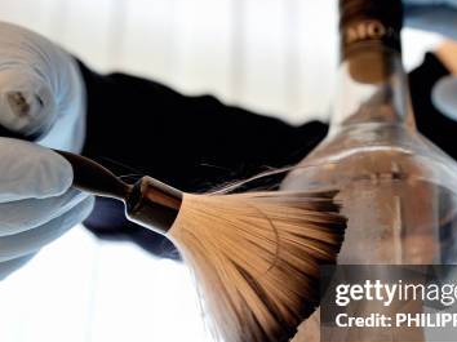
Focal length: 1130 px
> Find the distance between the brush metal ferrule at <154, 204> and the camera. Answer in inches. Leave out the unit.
17.6
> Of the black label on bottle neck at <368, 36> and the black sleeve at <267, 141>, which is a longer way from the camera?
black sleeve
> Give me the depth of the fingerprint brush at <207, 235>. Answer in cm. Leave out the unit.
47.1
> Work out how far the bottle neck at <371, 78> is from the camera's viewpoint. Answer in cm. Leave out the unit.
55.7
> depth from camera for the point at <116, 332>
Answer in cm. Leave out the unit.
84.4
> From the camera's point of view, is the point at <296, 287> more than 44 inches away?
no
